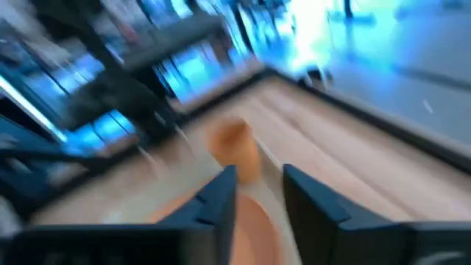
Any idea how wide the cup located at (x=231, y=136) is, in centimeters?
7.1 cm.
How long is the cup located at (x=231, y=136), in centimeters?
11.9 cm.
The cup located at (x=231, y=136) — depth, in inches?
16.9 in.
